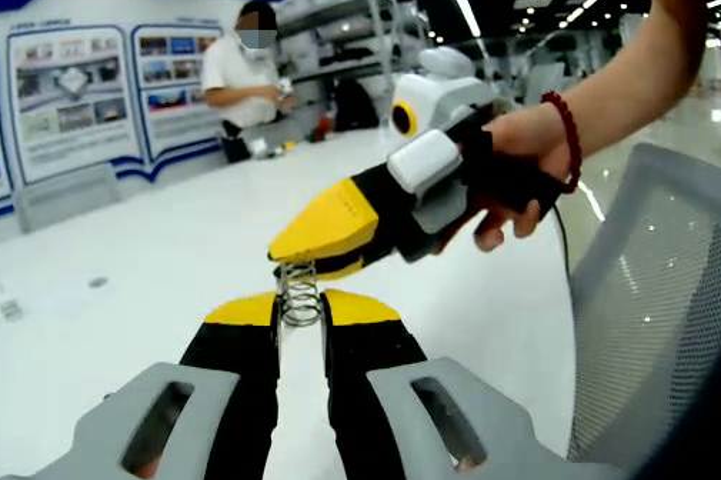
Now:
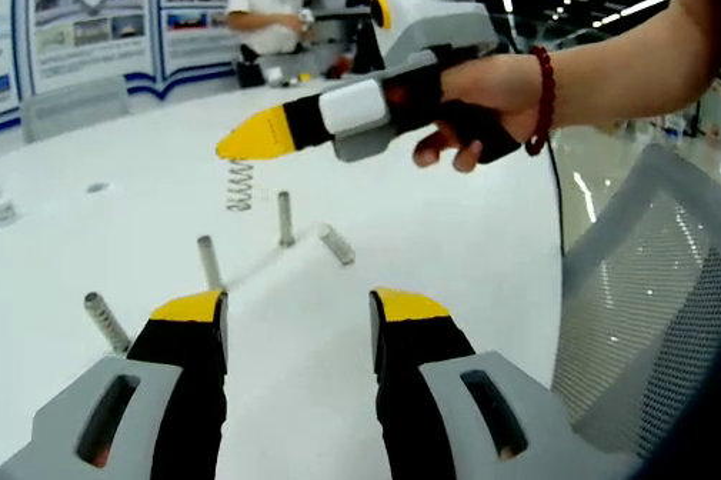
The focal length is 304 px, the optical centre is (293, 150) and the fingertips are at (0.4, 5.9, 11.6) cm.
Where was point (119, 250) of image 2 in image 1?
[128, 344]
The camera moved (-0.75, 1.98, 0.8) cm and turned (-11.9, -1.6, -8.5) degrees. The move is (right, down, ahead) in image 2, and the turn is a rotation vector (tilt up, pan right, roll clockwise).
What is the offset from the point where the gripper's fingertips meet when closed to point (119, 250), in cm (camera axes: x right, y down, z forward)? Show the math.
Match in image 1: (128, 344)
Lens distortion: too large to triangulate
Estimated depth ~ 27.9 cm
Right of the camera ~ -19.0 cm
Down from the camera ~ 11.0 cm
From the fingertips = (right, down, depth) - fingertips = (-19.0, 11.0, 27.9) - (0.4, 5.9, 11.6) = (-19.4, 5.1, 16.3) cm
Is that point where the fingertips would close? no
